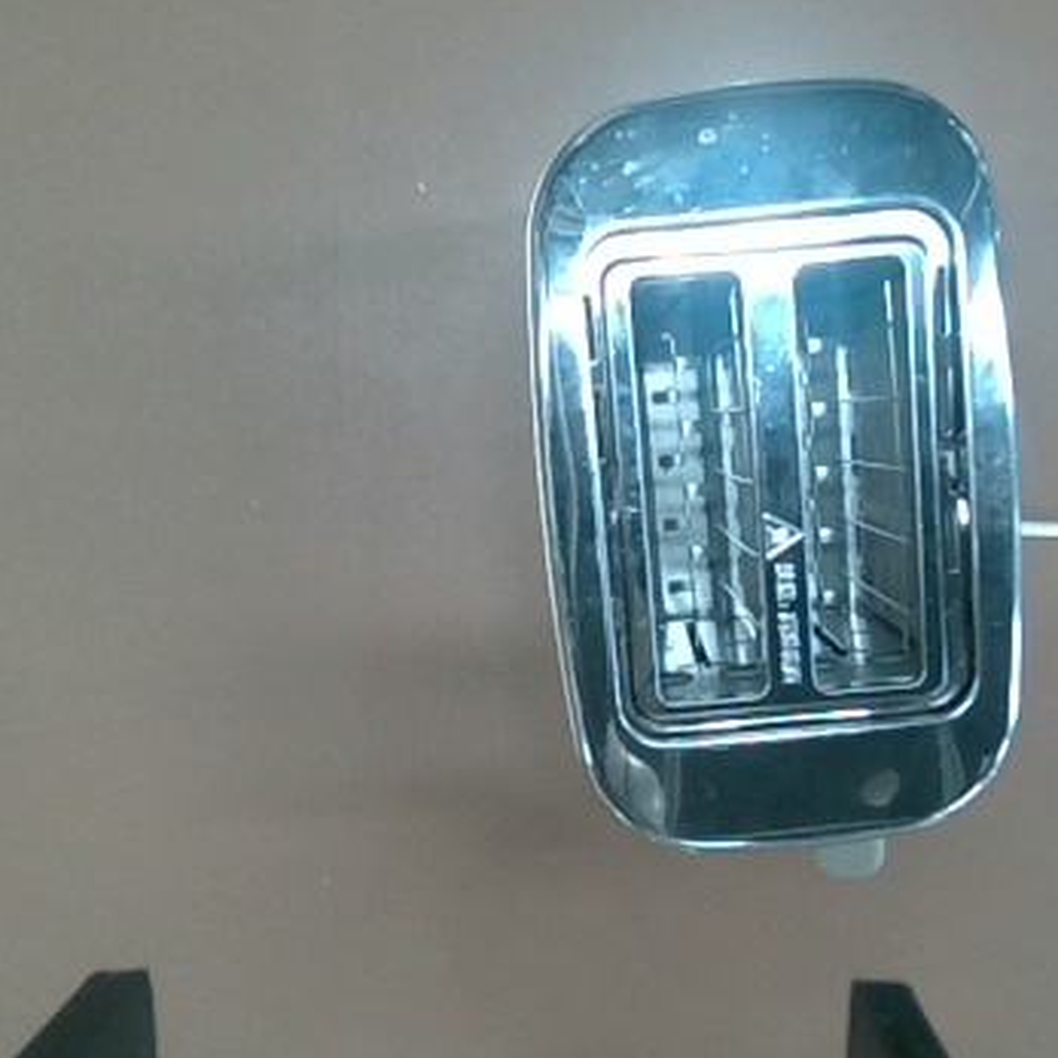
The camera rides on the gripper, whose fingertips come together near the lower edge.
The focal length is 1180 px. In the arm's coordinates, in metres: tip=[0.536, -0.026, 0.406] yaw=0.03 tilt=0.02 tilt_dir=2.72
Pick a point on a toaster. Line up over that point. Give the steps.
Toaster: at (772, 464)
Where the gripper would land: (566, 685)
Gap right in the image ≈ 0.067 m
Gap up in the image ≈ 0.072 m
Image right, in the arm's axes = (cos(yaw), sin(yaw)) = (cos(0.03), sin(0.03)) = (1.000, 0.030)
Image up, in the arm's axes = (-sin(yaw), cos(yaw)) = (-0.030, 1.000)
Move = gap right × image right + gap up × image up = 0.067 × (1.000, 0.030) + 0.072 × (-0.030, 1.000) = (0.065, 0.074) m
Target = tip + move = (0.536, -0.026) + (0.065, 0.074) = (0.601, 0.048) m
Length of the move = √(0.065² + 0.074²) = 0.098 m
Lined up before moving (within 0.02 m)? 0.098 ≥ 0.02, so no
